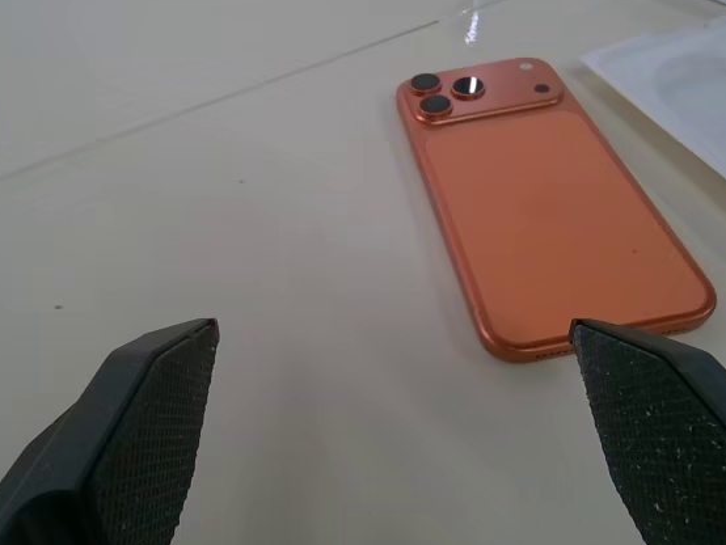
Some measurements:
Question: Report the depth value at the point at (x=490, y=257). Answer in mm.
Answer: 180 mm.

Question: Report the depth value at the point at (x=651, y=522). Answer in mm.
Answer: 75 mm.

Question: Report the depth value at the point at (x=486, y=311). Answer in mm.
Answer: 165 mm.

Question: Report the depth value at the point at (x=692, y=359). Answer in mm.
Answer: 74 mm.

